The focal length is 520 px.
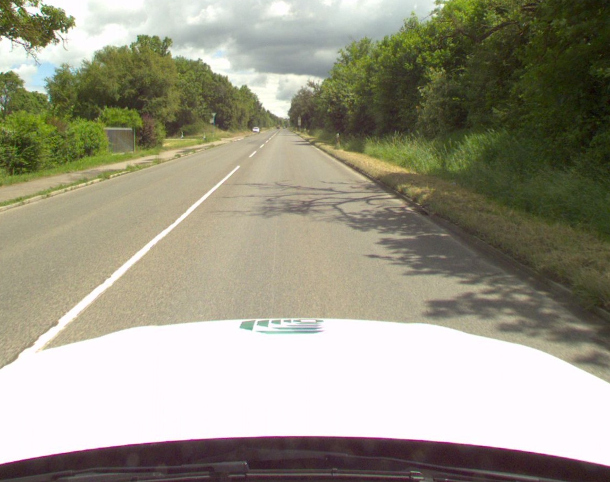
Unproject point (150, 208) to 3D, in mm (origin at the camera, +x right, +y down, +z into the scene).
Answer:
(-3093, -658, 10224)

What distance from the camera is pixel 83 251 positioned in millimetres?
6791

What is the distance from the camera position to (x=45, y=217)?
9.59 meters

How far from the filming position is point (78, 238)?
7.53 m

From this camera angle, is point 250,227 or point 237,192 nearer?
point 250,227

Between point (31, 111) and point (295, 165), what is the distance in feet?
34.4

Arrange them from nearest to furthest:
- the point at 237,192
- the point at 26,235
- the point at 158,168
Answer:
the point at 26,235 → the point at 237,192 → the point at 158,168

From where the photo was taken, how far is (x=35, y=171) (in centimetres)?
1928

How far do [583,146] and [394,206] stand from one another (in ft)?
14.7

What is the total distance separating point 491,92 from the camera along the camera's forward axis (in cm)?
1885

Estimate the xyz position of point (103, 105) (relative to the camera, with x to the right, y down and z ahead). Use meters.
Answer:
(-14.65, -9.56, 35.51)

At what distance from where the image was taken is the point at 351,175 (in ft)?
52.1

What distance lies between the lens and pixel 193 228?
7851 mm

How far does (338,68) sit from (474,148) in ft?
126

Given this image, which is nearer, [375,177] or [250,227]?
[250,227]

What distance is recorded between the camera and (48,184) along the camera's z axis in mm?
15590

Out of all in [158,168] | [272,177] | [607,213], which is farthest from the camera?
[158,168]

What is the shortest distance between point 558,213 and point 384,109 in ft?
82.1

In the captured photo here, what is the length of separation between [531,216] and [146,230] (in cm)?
602

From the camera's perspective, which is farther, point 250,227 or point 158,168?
point 158,168

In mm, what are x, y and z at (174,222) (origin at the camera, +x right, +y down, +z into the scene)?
(-2109, -298, 8316)

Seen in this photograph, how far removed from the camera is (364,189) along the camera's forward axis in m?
12.5

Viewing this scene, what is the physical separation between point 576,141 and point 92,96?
32847 mm
